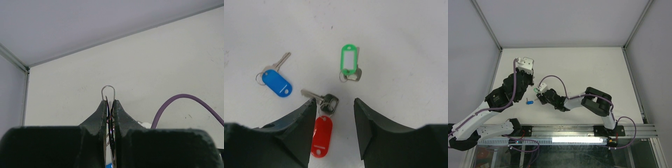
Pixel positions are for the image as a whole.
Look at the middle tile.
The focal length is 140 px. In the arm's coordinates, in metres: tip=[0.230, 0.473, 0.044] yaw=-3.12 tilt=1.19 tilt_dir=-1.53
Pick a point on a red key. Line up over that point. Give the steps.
Red key: at (321, 134)
Where the gripper would land: (336, 105)
Gap right in the picture ≈ -0.018 m
Gap up in the picture ≈ -0.036 m
Picture right, in the arm's axes = (cos(yaw), sin(yaw)) = (cos(-3.12), sin(-3.12)) = (-1.000, -0.022)
Picture up, in the arm's axes = (-sin(yaw), cos(yaw)) = (0.022, -1.000)
Move = gap right × picture right + gap up × picture up = -0.018 × (-1.000, -0.022) + (-0.036) × (0.022, -1.000) = (0.017, 0.036) m
Target = tip + move = (0.230, 0.473) + (0.017, 0.036) = (0.247, 0.509) m
Length of the move = √(0.017² + 0.036²) = 0.040 m
Lined up before moving (within 0.02 m)? 0.040 ≥ 0.02, so no
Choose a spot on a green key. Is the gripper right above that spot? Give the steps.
Green key: at (349, 62)
Where the gripper would land: (336, 105)
Gap right in the picture ≈ 0.018 m
Gap up in the picture ≈ 0.060 m
Picture right, in the arm's axes = (cos(yaw), sin(yaw)) = (cos(-3.12), sin(-3.12)) = (-1.000, -0.022)
Picture up, in the arm's axes = (-sin(yaw), cos(yaw)) = (0.022, -1.000)
Move = gap right × picture right + gap up × picture up = 0.018 × (-1.000, -0.022) + 0.060 × (0.022, -1.000) = (-0.017, -0.060) m
Target = tip + move = (0.230, 0.473) + (-0.017, -0.060) = (0.213, 0.413) m
Length of the move = √((-0.017)² + (-0.060)²) = 0.062 m
Lined up (within 0.02 m)? 0.062 ≥ 0.02, so no
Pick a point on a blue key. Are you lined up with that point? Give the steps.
Blue key: at (276, 82)
Where the gripper would land: (336, 105)
Gap right in the picture ≈ -0.080 m
Gap up in the picture ≈ 0.030 m
Picture right, in the arm's axes = (cos(yaw), sin(yaw)) = (cos(-3.12), sin(-3.12)) = (-1.000, -0.022)
Picture up, in the arm's axes = (-sin(yaw), cos(yaw)) = (0.022, -1.000)
Move = gap right × picture right + gap up × picture up = -0.080 × (-1.000, -0.022) + 0.030 × (0.022, -1.000) = (0.081, -0.028) m
Target = tip + move = (0.230, 0.473) + (0.081, -0.028) = (0.311, 0.445) m
Length of the move = √(0.081² + (-0.028)²) = 0.086 m
Lined up (within 0.02 m)? 0.086 ≥ 0.02, so no
